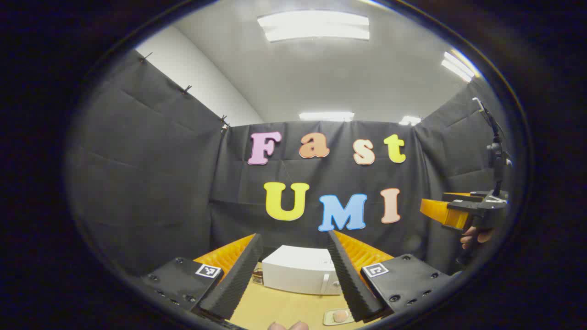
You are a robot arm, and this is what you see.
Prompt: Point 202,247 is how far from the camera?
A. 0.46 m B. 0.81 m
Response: B. 0.81 m

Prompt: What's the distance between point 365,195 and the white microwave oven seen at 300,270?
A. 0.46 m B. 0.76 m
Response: B. 0.76 m

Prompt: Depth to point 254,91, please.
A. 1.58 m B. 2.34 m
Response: B. 2.34 m

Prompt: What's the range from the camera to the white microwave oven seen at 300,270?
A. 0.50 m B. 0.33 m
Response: A. 0.50 m

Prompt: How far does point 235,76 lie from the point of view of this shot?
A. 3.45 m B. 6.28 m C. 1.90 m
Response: C. 1.90 m

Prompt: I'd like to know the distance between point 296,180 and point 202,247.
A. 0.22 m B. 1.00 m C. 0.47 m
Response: B. 1.00 m

